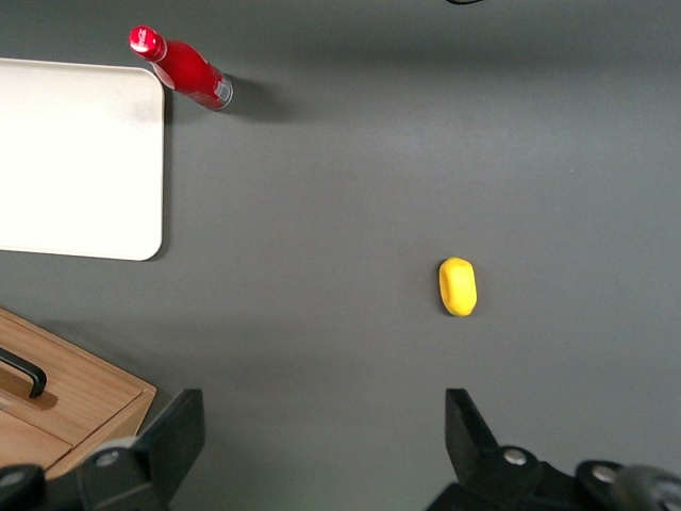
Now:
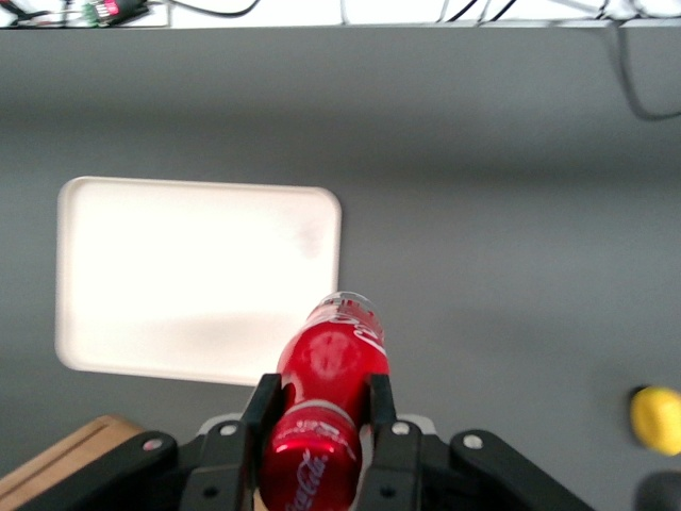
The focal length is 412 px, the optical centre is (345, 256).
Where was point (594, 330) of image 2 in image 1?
[404, 206]
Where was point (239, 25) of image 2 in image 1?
out of view
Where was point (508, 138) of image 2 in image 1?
[321, 20]
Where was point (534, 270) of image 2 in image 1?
[348, 149]
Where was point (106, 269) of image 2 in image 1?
out of view
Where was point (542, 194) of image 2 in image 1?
[354, 75]
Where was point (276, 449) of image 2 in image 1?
moved
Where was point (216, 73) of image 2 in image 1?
out of view
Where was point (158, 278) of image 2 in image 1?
out of view
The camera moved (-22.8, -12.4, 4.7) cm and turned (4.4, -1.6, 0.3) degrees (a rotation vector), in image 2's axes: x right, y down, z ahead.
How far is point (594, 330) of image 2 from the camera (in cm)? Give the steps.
Same point in image 1: (404, 206)
Lens distortion: small
With the camera's turn undone = (404, 206) rotated by (-4.4, 1.6, -0.3) degrees = (415, 237)
Disparity in x = 415 − 594 = -179 px
Pixels from centre = 415 − 345 = 70 px
Depth = (focal length × move right − pixels from centre × move ahead) / disparity = (412 × (-22.8) − 70 × 4.7) / (-179) = (-9393.6 − 329) / (-179) = -9722.6 / (-179) = 54.3 cm
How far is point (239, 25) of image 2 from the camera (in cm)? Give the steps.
Same point in image 1: out of view, so can't triangulate
Depth ≈ 54.0 cm
